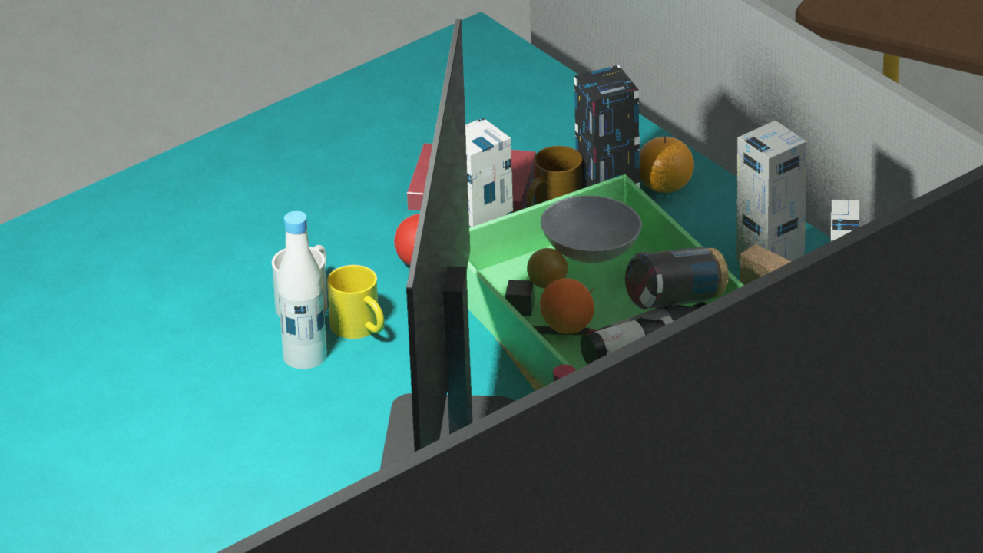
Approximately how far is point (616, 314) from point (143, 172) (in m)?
0.782

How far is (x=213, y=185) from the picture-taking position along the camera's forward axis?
19.175 ft

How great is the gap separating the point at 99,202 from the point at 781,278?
54.45 inches

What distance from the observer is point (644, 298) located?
17.777 feet

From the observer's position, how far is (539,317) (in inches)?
218.59

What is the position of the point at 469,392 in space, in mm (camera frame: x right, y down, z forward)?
(-29, 152, 5271)

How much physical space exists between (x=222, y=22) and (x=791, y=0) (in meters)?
1.049

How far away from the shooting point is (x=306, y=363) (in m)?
5.472

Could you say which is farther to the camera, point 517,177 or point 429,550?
point 517,177

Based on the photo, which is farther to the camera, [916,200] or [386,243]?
[386,243]

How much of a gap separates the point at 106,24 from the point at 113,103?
0.884 feet

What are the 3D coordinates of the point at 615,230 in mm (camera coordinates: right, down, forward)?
(173, -64, 5618)

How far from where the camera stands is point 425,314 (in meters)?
4.952

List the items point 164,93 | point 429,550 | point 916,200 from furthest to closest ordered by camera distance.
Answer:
point 164,93
point 916,200
point 429,550

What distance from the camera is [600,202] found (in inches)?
221.68

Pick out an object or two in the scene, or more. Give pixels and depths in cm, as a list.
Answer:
- box (772, 191): 552.4 cm
- ball (546, 266): 552.2 cm

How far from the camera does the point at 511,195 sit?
5643 millimetres

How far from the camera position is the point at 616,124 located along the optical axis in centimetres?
566.9
